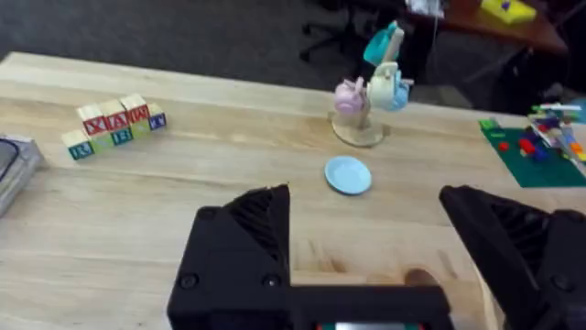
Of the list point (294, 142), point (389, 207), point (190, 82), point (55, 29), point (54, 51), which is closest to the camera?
point (389, 207)

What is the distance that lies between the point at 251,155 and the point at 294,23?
2.490 meters

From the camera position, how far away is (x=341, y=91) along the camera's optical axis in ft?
1.936

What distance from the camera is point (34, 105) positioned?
563 millimetres

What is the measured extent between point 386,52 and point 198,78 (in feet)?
1.232

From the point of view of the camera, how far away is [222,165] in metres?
0.542

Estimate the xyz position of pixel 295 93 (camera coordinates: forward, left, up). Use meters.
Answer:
(0.694, -0.010, 0.155)

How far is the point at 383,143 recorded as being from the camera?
0.636 meters

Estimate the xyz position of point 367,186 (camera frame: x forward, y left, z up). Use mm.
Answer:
(545, -126, -30)

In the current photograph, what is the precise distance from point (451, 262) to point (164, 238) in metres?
0.411

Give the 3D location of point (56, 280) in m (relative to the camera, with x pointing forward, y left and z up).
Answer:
(0.393, 0.276, -0.131)

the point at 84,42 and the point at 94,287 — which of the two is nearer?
the point at 94,287

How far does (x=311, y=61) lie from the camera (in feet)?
7.875

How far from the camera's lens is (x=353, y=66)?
2.444 meters

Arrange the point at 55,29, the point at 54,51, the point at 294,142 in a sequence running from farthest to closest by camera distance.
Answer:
the point at 55,29 > the point at 54,51 > the point at 294,142

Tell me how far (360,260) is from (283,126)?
0.931 ft

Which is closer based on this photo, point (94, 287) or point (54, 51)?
point (94, 287)

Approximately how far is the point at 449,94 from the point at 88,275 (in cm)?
242.4

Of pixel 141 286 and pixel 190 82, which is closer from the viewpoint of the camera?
pixel 141 286

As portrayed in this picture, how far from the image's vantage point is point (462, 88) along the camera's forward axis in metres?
2.401

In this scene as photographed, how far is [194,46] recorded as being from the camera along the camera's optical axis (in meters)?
2.313

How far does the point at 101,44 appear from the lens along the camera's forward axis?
2164mm

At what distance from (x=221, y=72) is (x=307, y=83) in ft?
1.854
